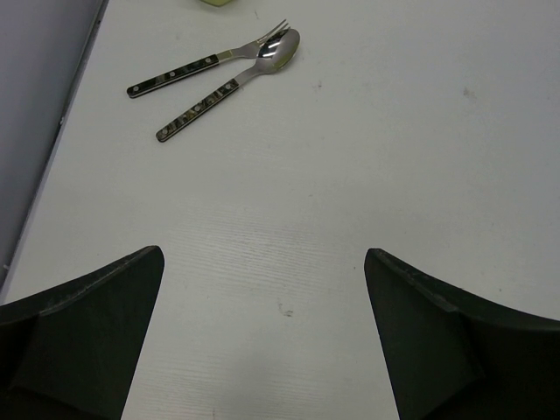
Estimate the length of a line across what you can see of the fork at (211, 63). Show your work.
Actual size ≈ 17.7 cm
Opposite edges: (135, 97), (266, 40)
Size in the image = sqrt((266 - 135)^2 + (97 - 40)^2) = 143 px
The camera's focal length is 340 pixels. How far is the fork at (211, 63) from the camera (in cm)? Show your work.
Depth = focal length * actual size / size in the image = 340 * 17.7 / 143 = 42.1 cm
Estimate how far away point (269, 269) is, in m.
0.356
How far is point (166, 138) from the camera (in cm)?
38.6
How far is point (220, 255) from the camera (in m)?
0.359
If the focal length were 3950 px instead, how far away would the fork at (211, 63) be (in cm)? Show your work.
Depth = focal length * actual size / size in the image = 3950 * 17.7 / 143 = 488.9 cm
